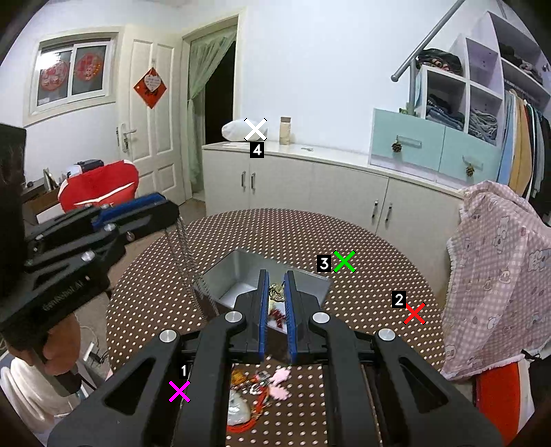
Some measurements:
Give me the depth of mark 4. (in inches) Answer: 56.6 inches
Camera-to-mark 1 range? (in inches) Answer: 2.0 inches
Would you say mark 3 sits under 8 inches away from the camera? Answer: no
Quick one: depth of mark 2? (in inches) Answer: 10.0 inches
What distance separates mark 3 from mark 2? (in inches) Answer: 6.6 inches
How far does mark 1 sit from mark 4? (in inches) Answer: 62.2 inches
